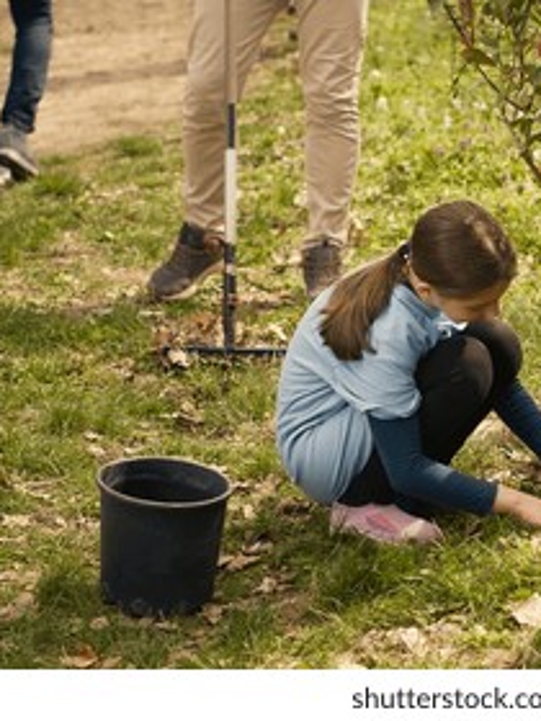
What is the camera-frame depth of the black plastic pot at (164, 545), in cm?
428.1
